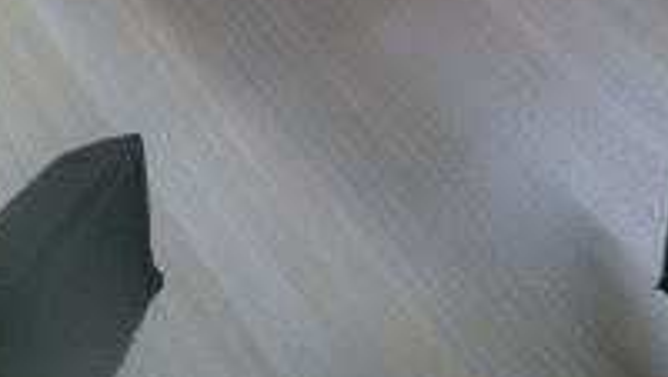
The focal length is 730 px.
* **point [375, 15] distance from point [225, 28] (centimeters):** 3.4
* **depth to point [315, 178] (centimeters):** 15.2
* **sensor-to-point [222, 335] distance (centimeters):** 15.1
